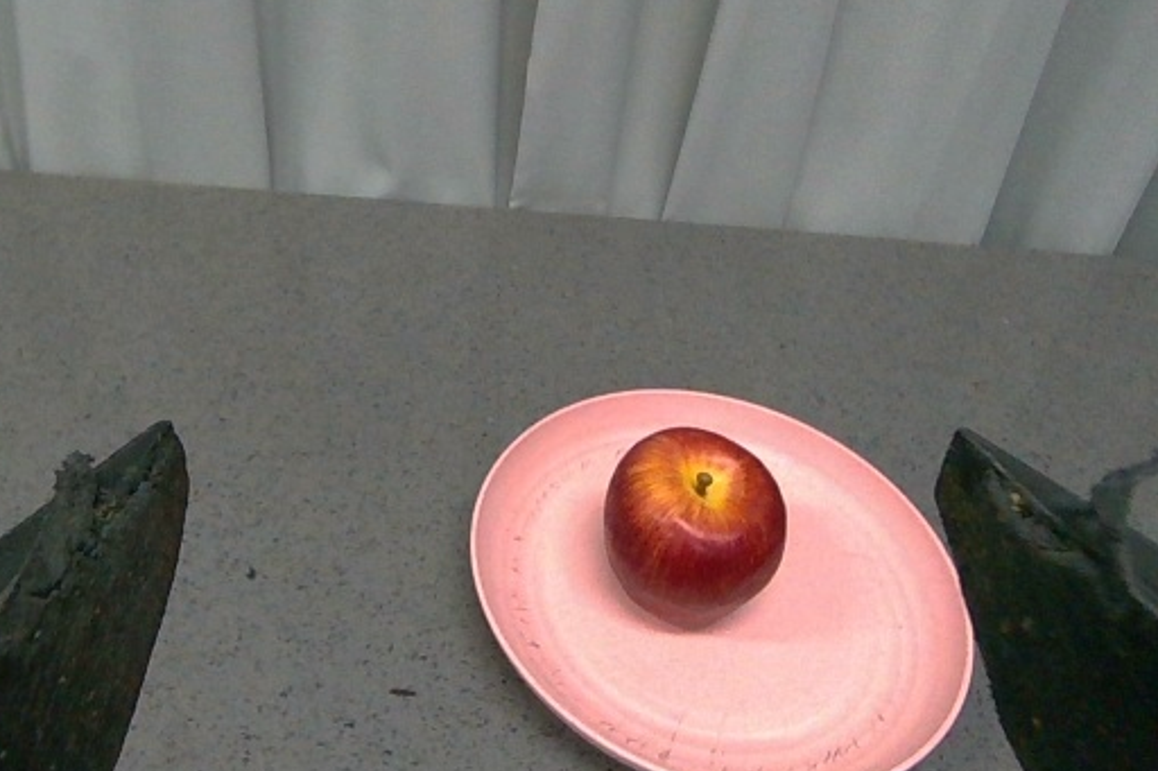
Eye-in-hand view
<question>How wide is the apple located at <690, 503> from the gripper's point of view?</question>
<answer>The apple located at <690, 503> has a width of 8.2 centimeters.</answer>
